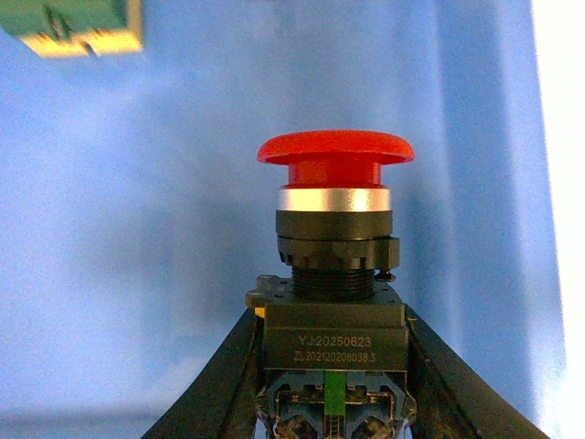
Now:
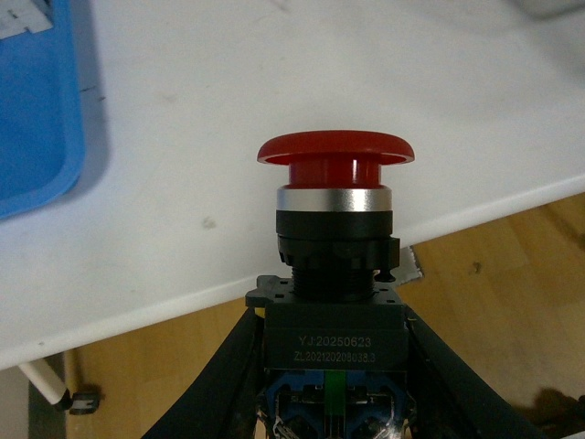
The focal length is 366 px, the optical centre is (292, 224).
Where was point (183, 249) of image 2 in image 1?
out of view
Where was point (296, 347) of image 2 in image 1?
moved
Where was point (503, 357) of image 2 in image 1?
hidden
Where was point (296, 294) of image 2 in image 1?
on the gripper
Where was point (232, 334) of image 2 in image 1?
on the gripper
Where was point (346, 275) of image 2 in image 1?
moved
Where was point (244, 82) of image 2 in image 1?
hidden
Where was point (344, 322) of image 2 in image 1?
moved
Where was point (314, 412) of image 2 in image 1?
moved
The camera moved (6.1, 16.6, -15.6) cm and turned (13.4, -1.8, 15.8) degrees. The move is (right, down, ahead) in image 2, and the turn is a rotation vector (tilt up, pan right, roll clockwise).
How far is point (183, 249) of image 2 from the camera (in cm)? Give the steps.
Same point in image 1: out of view, so can't triangulate
Estimated depth ≈ 26.4 cm
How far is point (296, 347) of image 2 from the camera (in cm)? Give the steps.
Same point in image 1: it moved, so can't triangulate
Estimated depth ≈ 7.8 cm
